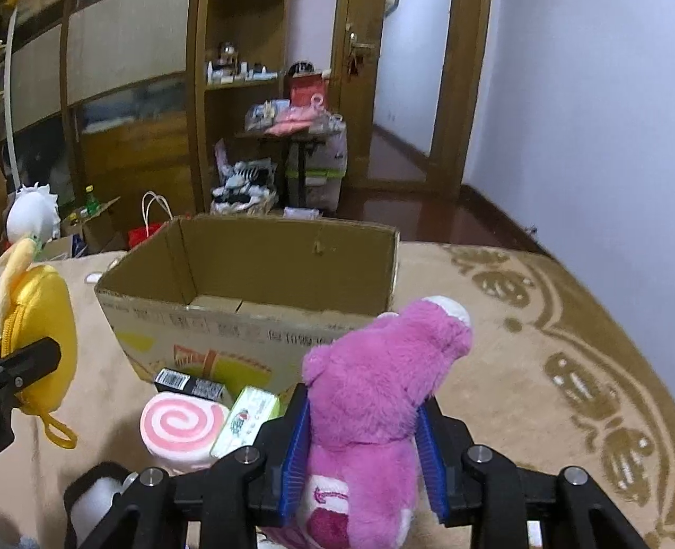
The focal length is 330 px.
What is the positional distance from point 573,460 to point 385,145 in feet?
6.557

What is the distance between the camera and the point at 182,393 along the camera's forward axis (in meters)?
0.220

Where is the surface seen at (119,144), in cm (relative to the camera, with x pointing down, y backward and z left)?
(-63.1, -119.0, 102.2)

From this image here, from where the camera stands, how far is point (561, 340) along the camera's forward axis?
1.054 ft

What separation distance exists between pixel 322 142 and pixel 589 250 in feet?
3.859

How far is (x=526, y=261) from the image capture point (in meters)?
0.488

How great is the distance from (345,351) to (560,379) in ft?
0.955

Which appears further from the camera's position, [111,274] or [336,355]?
[111,274]

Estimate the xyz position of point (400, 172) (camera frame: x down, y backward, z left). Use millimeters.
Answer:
(-671, -2047, -397)

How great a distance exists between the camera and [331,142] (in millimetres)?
1440

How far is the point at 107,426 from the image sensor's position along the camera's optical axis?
0.225 m

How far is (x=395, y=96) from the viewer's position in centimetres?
176.4

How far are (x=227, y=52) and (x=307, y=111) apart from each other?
54.8cm

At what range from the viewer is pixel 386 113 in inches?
71.78

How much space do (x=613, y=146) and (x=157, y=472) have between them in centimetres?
145.3

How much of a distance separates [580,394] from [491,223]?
1726mm

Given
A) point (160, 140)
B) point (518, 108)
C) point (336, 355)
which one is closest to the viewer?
point (336, 355)

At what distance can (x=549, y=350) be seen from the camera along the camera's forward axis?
0.302 metres

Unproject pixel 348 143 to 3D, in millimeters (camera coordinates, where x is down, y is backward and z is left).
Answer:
(-784, -1850, -52)

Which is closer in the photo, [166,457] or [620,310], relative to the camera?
[166,457]

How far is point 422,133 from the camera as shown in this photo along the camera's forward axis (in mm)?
1899

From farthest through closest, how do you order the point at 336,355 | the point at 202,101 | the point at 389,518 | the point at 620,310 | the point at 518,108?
the point at 518,108 → the point at 202,101 → the point at 620,310 → the point at 336,355 → the point at 389,518
